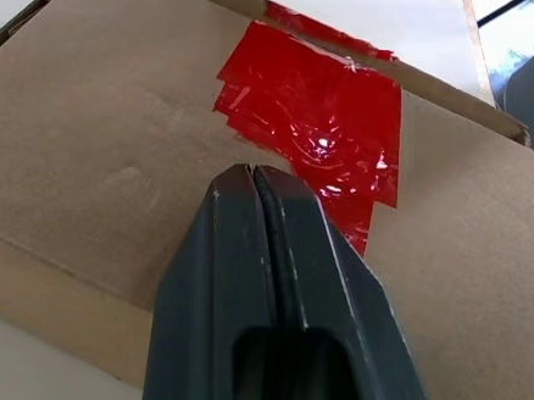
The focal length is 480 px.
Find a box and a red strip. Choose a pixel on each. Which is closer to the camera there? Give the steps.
Box: pixel (39, 184), depth: about 9.0 cm
Red strip: pixel (326, 111), depth: about 12.6 cm
Comparison: 9.0 < 12.6
Closer to the camera: box
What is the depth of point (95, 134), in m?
0.10
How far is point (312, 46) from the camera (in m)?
0.14
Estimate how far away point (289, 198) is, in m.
0.08
